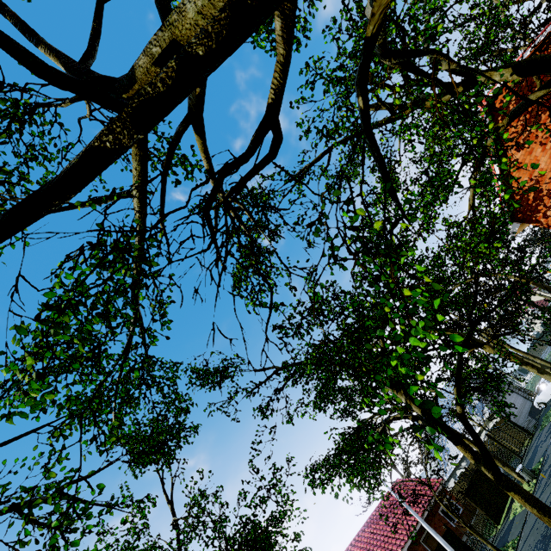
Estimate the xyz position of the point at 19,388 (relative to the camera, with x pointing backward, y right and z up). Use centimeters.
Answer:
(-394, -367, -162)

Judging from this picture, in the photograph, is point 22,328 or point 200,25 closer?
point 22,328

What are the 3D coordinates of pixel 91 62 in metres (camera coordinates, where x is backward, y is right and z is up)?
(-4.75, -3.17, 3.68)

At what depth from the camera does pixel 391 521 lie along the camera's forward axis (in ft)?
84.6

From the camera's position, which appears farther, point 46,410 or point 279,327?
point 46,410

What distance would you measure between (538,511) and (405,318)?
989 centimetres

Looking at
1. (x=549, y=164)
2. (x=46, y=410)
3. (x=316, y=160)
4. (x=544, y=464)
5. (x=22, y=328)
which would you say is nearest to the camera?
(x=22, y=328)

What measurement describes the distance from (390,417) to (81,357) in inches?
533

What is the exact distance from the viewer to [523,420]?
29453 millimetres

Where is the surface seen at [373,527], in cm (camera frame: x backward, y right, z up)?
(-2658, 943, -2429)

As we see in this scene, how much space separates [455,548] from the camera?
18.6 m

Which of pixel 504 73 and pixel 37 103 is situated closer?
pixel 37 103

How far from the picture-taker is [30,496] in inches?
203

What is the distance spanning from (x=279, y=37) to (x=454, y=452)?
46.5m

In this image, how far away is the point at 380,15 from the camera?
2637mm

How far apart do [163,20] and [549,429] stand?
34.7 metres

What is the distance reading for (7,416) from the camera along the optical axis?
570 centimetres

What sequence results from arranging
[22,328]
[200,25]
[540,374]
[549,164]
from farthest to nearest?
[540,374]
[549,164]
[200,25]
[22,328]

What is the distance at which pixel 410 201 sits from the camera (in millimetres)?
3545

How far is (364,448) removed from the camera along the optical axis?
465 inches

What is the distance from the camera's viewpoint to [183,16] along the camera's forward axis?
3.17m

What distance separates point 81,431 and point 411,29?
12.3 meters

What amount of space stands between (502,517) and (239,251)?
28.5 m
